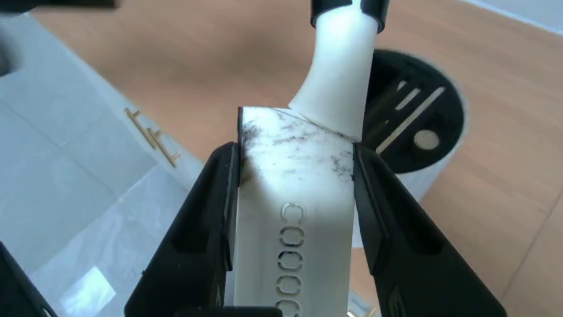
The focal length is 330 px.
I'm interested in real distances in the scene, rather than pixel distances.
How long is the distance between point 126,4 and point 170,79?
30.3 cm

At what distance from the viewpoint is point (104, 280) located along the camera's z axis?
1358 millimetres

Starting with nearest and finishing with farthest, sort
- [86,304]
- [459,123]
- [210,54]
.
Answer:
[459,123] → [210,54] → [86,304]

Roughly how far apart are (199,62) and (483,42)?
56.0 centimetres

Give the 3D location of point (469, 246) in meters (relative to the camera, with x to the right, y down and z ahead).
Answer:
(0.244, 0.115, 0.425)

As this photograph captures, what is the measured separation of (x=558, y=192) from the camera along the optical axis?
1.500ft

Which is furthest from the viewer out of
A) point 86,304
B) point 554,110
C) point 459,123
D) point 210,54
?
point 86,304

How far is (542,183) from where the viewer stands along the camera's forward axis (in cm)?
46.6

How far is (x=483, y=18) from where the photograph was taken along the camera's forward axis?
660 millimetres

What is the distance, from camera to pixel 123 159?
1.332 metres

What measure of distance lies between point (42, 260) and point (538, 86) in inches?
73.65

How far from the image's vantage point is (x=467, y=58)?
0.612 metres

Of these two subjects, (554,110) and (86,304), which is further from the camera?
(86,304)

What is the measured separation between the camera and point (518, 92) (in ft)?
1.830

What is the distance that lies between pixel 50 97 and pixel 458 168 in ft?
3.649

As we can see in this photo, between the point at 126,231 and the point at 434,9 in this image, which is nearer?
the point at 434,9

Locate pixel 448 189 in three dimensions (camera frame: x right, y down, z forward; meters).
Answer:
(0.237, 0.045, 0.468)

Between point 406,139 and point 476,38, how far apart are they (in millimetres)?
490

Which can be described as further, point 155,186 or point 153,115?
point 155,186

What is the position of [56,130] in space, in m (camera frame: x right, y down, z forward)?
(-0.764, -0.096, 1.065)

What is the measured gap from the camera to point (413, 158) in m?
0.281

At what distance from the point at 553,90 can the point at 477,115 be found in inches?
5.65

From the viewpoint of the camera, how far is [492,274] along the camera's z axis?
15.91 inches
